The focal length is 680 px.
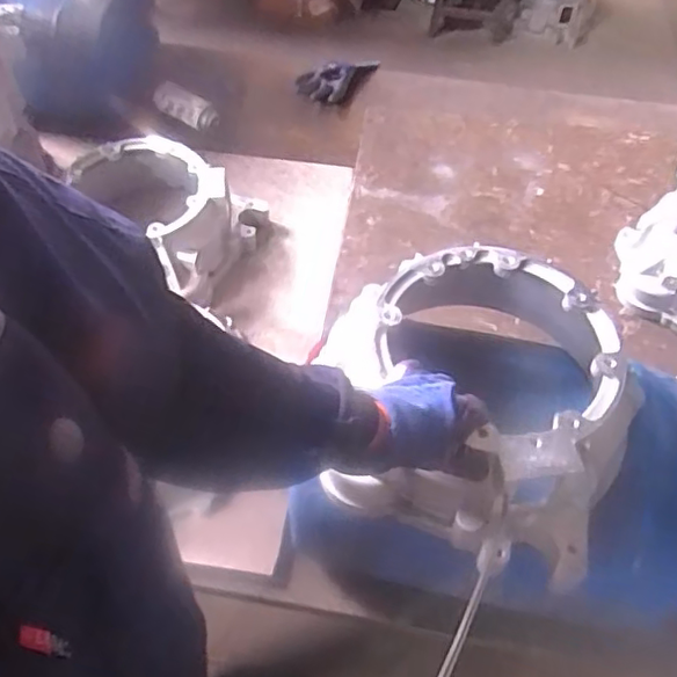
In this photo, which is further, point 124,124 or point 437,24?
point 437,24

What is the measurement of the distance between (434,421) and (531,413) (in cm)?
26.3

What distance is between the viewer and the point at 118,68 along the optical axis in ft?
4.416

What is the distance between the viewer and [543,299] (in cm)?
78.5

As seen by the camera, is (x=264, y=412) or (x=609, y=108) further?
(x=609, y=108)

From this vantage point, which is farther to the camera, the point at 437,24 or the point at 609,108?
the point at 437,24

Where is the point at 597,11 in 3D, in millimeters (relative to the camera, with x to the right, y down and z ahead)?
(900, -1137, 2375)

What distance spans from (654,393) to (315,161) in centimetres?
81.5

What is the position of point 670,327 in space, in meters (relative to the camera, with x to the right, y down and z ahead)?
(0.541, -0.018, 1.113)

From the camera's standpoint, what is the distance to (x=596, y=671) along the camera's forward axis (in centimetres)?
119.2

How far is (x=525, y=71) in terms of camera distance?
2.306 m

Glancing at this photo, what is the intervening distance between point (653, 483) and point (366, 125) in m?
0.990

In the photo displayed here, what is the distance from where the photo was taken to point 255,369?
43.4 centimetres

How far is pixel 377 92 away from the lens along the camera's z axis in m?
1.508

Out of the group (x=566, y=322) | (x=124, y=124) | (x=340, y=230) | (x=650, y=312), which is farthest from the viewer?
(x=124, y=124)

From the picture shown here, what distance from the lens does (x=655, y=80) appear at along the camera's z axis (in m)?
2.316

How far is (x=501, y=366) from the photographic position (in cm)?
82.4

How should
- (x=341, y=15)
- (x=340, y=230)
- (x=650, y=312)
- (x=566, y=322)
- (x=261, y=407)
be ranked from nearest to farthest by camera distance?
(x=261, y=407) → (x=566, y=322) → (x=650, y=312) → (x=340, y=230) → (x=341, y=15)

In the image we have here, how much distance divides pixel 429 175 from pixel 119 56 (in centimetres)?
65.6

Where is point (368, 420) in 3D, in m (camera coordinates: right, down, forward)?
(0.022, 0.060, 0.505)

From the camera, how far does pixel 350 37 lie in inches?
91.36

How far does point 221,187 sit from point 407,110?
0.538m

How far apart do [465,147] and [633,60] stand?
1.373m
